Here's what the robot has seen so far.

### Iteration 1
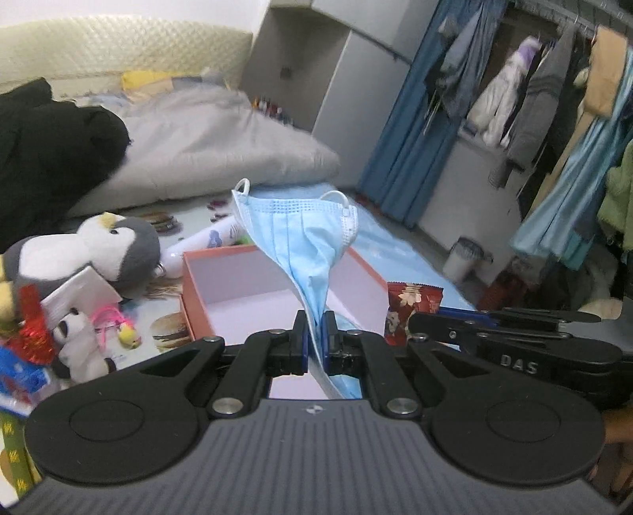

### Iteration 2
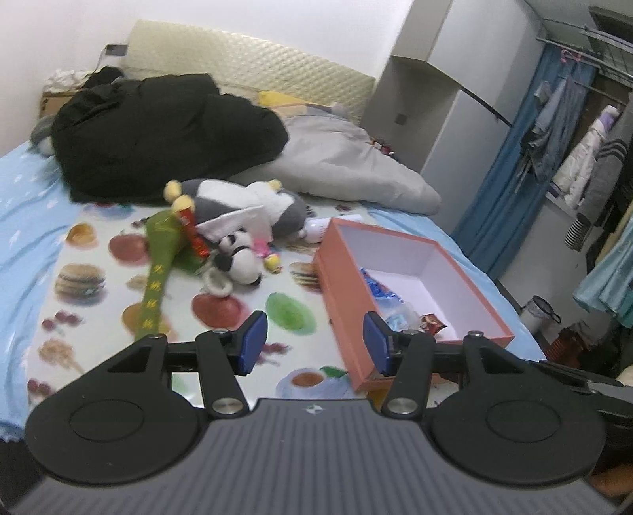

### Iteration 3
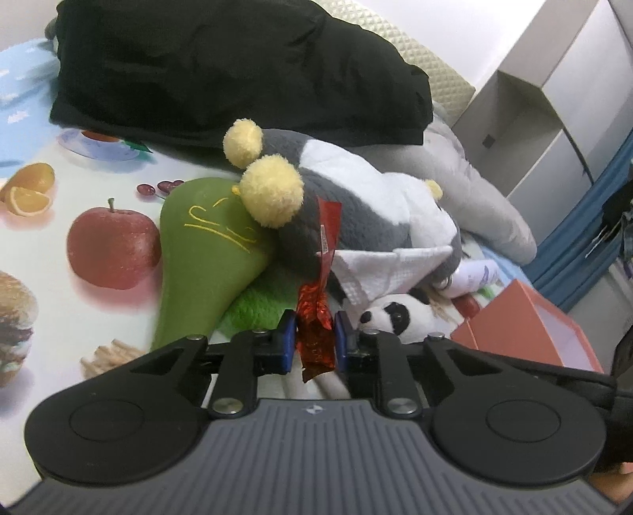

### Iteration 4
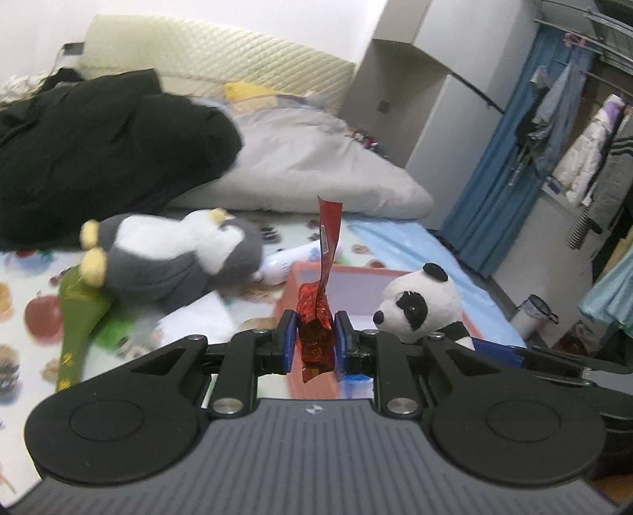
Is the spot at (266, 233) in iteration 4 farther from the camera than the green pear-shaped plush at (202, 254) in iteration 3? yes
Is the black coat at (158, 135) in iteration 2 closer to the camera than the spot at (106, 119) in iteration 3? no
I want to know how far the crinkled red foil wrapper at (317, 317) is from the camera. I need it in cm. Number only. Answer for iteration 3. 13.8
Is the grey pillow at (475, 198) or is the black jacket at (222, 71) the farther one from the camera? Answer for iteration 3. grey pillow
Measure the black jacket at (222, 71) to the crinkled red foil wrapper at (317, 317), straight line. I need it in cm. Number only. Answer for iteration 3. 30.6
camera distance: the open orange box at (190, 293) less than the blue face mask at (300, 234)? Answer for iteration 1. no
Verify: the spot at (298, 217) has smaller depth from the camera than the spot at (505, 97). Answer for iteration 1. yes
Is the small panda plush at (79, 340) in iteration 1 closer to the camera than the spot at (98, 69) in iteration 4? yes
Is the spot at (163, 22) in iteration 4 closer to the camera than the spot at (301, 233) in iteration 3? no
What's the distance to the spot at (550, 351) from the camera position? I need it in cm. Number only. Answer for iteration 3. 21.9
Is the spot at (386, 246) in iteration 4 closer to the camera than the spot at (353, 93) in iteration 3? no
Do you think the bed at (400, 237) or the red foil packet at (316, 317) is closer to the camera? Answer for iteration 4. red foil packet
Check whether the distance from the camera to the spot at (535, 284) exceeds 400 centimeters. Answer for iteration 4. no
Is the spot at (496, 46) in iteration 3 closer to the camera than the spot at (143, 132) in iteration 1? no
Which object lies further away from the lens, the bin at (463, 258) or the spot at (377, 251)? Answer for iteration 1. bin at (463, 258)
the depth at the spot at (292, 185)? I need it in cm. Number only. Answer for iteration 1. 97.8
